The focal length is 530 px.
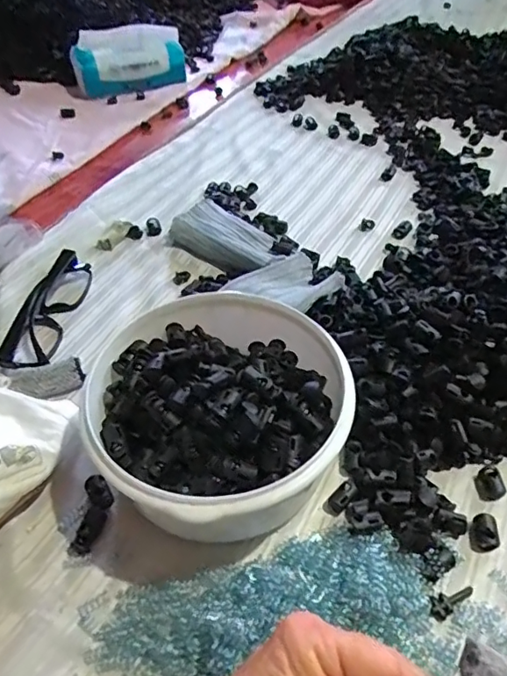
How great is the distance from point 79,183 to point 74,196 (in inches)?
0.90

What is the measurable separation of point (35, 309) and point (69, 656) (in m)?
0.279

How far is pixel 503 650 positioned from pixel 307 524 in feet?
0.408

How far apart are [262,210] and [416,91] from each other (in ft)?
1.115

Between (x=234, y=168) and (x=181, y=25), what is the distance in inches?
21.37

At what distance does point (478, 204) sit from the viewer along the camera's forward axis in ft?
1.795

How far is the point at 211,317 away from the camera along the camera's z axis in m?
0.390

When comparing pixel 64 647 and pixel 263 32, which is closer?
pixel 64 647

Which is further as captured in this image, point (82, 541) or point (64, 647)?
point (82, 541)

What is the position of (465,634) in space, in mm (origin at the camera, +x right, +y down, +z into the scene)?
(116, 162, 293)

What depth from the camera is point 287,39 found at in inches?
40.26

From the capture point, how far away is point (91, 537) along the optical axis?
33.7 cm

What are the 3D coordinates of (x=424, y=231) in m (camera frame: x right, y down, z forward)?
(0.174, -0.109, 0.544)

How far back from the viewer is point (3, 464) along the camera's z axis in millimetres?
328

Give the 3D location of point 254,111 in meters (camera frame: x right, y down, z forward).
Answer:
(0.002, -0.330, 0.777)

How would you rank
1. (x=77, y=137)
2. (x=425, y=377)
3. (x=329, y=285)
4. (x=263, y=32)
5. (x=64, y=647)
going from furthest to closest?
(x=263, y=32) → (x=77, y=137) → (x=329, y=285) → (x=425, y=377) → (x=64, y=647)

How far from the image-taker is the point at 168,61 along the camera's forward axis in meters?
0.838

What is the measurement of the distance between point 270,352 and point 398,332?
102mm

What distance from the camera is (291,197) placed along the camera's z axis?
614mm

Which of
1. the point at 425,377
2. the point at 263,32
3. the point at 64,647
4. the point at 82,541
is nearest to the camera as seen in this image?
the point at 64,647

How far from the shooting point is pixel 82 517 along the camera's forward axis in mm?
347

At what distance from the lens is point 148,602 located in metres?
0.306

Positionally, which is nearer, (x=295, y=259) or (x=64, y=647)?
(x=64, y=647)
